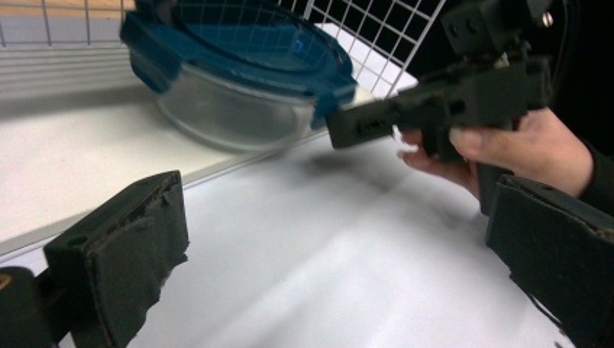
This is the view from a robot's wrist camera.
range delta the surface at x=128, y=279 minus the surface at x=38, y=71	-14.7 cm
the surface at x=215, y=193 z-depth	20.8 cm
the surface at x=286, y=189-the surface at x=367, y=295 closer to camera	The surface at x=367, y=295
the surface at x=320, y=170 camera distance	26.7 cm
